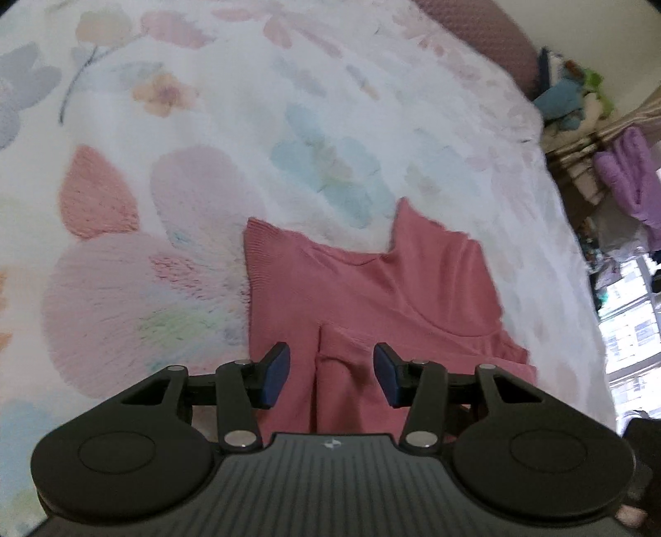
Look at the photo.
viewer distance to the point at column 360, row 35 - 0.631 m
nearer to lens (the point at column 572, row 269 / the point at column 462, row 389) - the point at column 462, row 389
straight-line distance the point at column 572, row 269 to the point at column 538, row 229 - 0.235 m
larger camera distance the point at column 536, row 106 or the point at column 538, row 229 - the point at column 536, row 106
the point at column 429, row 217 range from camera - 0.365 m
